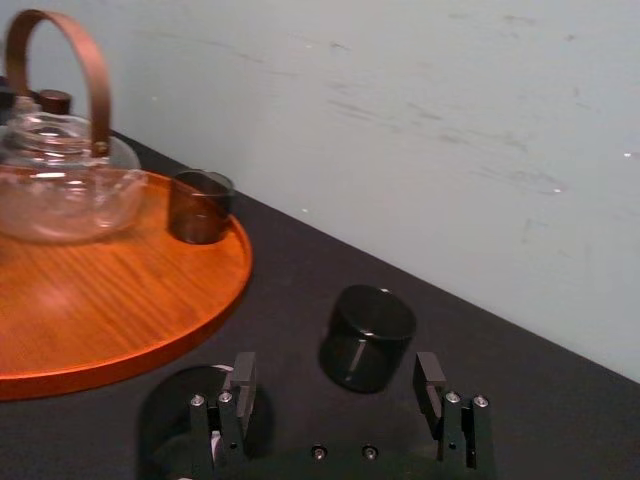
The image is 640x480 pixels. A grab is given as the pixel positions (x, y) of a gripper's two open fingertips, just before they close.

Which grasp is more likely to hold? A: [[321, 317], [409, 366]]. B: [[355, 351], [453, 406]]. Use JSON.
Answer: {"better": "A", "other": "finger_hits_object"}

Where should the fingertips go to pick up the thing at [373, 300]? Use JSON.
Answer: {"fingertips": [[318, 314], [416, 359]]}

